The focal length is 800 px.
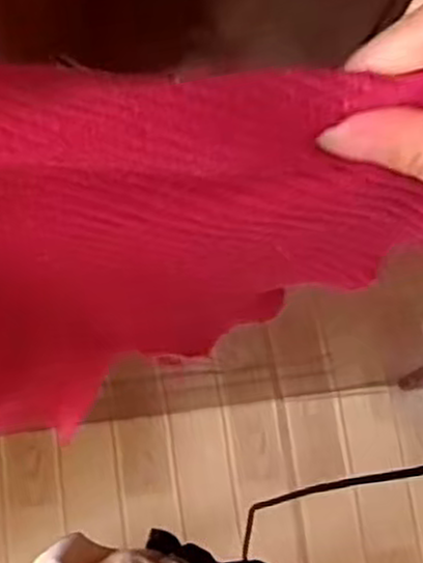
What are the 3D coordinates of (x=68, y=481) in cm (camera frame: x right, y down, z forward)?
(-24.1, 34.1, 131.2)

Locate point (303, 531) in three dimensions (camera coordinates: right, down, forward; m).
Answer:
(0.154, 0.421, 1.332)

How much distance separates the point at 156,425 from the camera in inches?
54.62

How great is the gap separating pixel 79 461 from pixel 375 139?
3.867 feet

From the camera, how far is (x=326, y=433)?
4.646ft

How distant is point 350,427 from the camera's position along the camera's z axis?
141.4 centimetres

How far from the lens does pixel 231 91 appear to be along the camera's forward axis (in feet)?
0.729

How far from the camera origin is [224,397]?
1420mm

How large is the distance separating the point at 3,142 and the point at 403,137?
113mm

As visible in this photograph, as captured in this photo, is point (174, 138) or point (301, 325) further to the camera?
point (301, 325)

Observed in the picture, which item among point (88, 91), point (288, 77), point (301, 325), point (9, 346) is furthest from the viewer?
point (301, 325)

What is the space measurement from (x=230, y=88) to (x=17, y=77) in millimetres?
57

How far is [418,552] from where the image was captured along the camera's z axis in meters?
1.345

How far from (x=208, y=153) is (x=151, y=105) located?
0.079 ft

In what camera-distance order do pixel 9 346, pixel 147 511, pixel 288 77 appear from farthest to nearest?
pixel 147 511 → pixel 9 346 → pixel 288 77

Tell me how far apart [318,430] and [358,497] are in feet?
0.430

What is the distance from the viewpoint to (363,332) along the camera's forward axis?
1.423 metres

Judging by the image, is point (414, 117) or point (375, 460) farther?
point (375, 460)

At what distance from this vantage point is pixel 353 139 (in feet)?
0.794

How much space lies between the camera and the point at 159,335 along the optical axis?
32.7cm

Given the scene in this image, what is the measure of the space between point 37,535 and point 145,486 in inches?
7.92

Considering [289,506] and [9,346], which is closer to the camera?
[9,346]

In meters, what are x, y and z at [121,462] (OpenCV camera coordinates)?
(-0.154, 0.314, 1.348)
